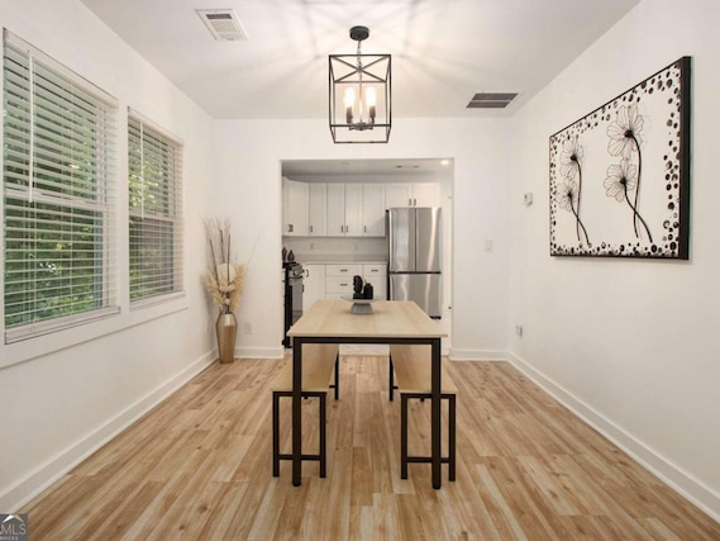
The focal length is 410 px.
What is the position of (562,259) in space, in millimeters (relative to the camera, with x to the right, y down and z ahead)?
(1555, -87, 3214)

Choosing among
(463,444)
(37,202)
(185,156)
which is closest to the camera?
(37,202)

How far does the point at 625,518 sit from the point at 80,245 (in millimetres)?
2962

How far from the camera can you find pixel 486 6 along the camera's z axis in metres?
2.34

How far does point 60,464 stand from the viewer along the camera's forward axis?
2038 millimetres

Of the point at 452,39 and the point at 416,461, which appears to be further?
the point at 452,39

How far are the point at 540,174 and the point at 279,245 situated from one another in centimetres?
259

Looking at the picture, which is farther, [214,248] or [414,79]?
[214,248]

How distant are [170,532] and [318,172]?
570cm

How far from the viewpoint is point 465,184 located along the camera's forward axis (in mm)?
4301

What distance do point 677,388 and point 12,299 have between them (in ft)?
10.2

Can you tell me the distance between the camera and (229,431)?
257cm

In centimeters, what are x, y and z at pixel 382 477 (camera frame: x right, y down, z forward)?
(11, 103, 206)

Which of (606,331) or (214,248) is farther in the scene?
(214,248)

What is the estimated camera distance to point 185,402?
3.08 m

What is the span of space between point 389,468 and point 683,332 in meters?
1.57

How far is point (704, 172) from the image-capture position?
1.87 meters

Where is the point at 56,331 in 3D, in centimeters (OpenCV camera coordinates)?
(-152, 30, 204)

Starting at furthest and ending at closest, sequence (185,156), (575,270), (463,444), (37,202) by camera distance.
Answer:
(185,156) > (575,270) > (463,444) > (37,202)

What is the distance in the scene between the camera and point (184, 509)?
5.83 feet

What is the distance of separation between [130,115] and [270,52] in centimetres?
103

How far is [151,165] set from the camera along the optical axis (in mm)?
3072

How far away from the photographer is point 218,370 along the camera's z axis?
389cm
